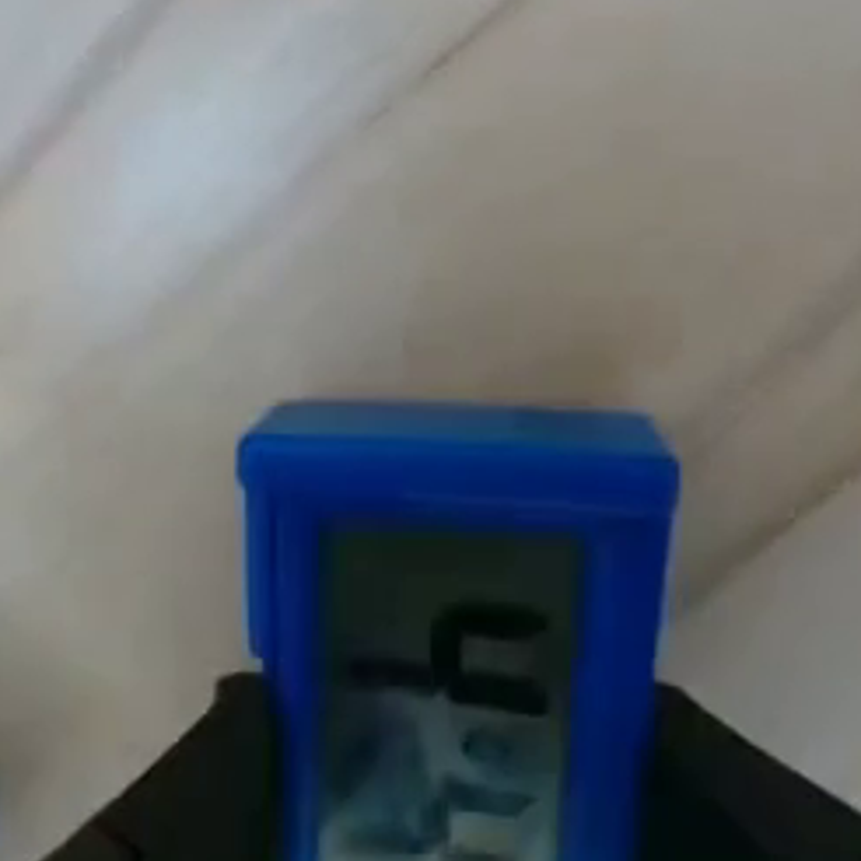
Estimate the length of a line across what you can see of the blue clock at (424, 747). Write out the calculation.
True size ≈ 2.9 cm
Edges: (283, 742), (643, 757)
Size in pixels = √((643 - 283)² + (757 - 742)²) = 360 px
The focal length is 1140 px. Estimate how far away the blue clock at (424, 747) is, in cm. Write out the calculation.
Depth = focal length × true size / size in pixels = 1140 × 2.9 / 360 = 9.2 cm
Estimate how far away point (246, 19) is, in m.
0.10
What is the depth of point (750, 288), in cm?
9.7
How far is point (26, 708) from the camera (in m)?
0.12
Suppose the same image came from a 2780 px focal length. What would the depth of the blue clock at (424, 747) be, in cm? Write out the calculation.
Depth = focal length × true size / size in pixels = 2780 × 2.9 / 360 = 22.4 cm
